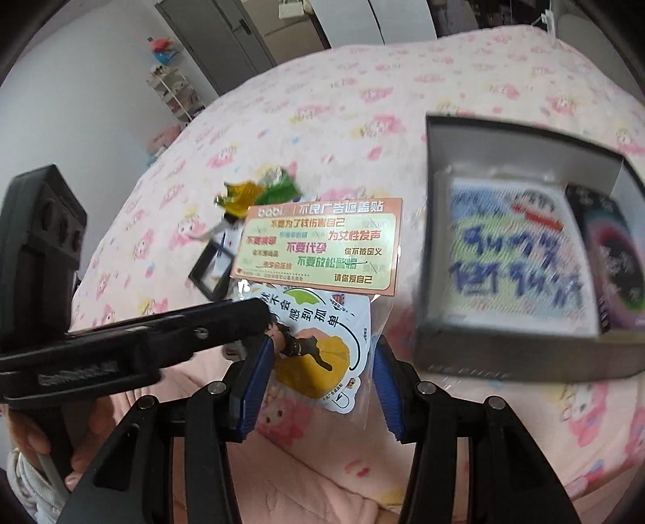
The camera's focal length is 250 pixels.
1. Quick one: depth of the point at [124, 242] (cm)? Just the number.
52.1
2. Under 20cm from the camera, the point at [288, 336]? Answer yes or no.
yes
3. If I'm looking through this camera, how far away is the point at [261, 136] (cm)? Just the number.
48.7
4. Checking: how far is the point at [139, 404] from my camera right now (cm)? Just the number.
6.2
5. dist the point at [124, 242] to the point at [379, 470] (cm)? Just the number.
73.2
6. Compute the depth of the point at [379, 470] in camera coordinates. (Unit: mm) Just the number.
165
